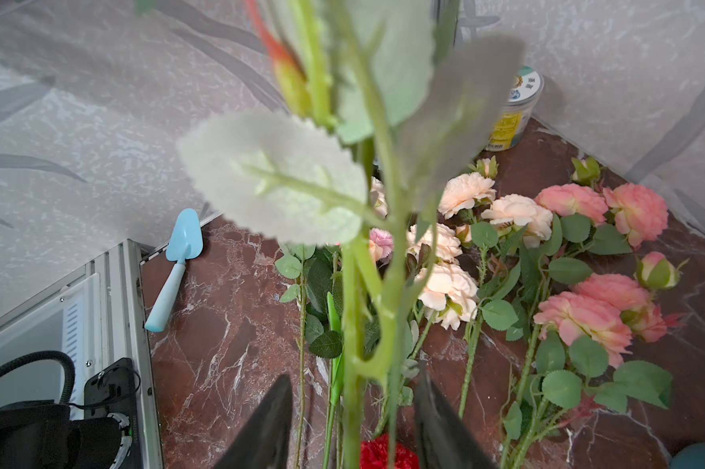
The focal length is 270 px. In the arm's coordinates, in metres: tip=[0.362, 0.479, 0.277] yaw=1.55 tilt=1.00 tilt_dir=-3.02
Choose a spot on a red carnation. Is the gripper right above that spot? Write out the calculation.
Red carnation: pixel (372, 448)
Where the gripper would land: (399, 394)
Gap right in the picture ≈ -0.029 m
Gap up in the picture ≈ -0.046 m
Picture right, in the arm's axes = (cos(yaw), sin(yaw)) = (cos(1.55), sin(1.55)) = (0.021, 1.000)
Picture up, in the arm's axes = (-sin(yaw), cos(yaw)) = (-1.000, 0.021)
Move = gap right · picture right + gap up · picture up = -0.029 · (0.021, 1.000) + (-0.046) · (-1.000, 0.021) = (0.045, -0.030) m
Target = tip + move = (0.362, 0.479) + (0.045, -0.030) = (0.407, 0.449) m
Distance to move = √(0.045² + (-0.030)²) = 0.054 m
Lined up (within 0.02 m)? 0.054 ≥ 0.02, so no
